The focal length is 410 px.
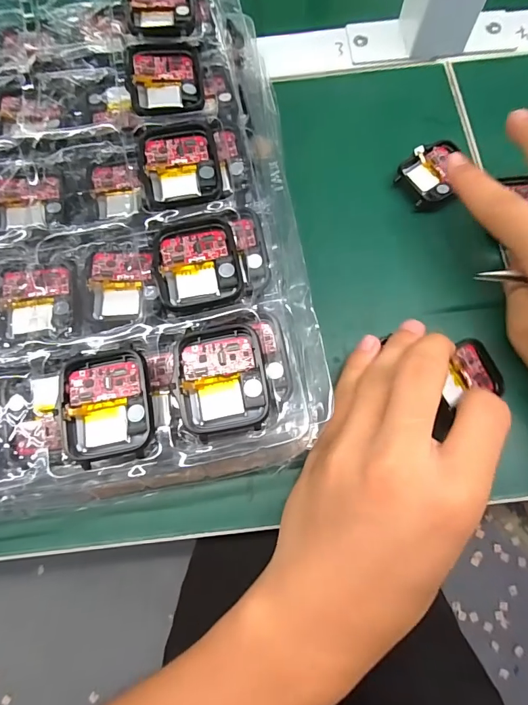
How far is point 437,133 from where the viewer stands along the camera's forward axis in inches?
10.84

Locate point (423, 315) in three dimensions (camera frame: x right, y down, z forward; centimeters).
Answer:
(9.7, -2.3, 25.1)

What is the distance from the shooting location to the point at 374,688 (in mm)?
321

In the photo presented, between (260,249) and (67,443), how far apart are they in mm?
121

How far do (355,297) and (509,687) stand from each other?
3.260 ft

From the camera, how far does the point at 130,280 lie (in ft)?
0.652

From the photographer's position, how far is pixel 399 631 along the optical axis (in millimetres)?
169

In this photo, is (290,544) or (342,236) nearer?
(290,544)

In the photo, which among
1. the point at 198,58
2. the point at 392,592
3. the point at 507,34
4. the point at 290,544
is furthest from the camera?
the point at 507,34

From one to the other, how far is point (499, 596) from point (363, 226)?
935mm

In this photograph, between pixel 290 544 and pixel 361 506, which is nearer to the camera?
pixel 361 506

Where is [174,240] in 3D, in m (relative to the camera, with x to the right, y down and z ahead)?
(-0.042, -0.053, 0.193)

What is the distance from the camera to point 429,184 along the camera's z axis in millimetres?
262

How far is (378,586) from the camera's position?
6.21 inches

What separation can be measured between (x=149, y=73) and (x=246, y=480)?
0.223 metres

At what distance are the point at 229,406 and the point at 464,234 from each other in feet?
0.618

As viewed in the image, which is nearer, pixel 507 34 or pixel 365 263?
pixel 365 263

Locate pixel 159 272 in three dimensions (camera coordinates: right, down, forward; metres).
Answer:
(-0.048, -0.036, 0.187)

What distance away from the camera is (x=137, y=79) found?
0.706 feet

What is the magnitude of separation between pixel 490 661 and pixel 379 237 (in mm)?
959

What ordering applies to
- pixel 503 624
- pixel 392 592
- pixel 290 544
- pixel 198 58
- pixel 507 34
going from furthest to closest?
pixel 503 624 → pixel 507 34 → pixel 198 58 → pixel 290 544 → pixel 392 592

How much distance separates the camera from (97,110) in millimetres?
231

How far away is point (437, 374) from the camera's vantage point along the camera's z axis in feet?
0.577
